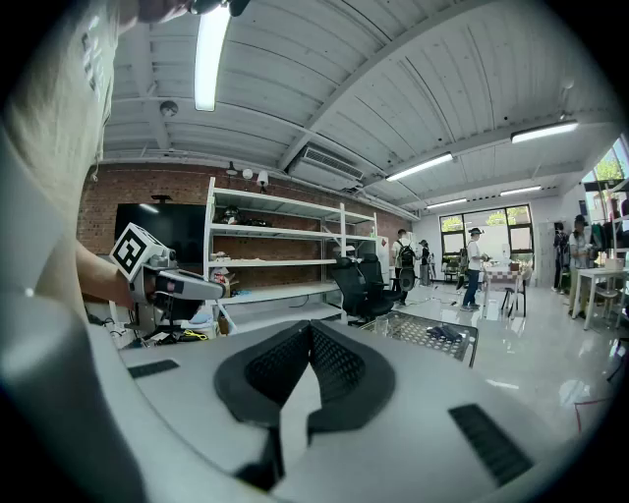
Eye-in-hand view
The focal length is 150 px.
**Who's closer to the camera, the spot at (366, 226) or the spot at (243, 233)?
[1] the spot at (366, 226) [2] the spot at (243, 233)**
2

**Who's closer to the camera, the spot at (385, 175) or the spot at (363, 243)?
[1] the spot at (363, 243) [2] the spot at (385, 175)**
2

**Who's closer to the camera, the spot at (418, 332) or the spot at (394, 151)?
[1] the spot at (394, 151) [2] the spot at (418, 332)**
2

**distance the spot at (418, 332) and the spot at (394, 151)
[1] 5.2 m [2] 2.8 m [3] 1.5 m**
2

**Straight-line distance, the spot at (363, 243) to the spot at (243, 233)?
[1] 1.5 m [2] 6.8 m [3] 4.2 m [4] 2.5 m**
4

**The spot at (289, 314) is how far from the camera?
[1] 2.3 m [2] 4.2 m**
1

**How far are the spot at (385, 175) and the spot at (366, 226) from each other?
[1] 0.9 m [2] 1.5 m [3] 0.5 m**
2

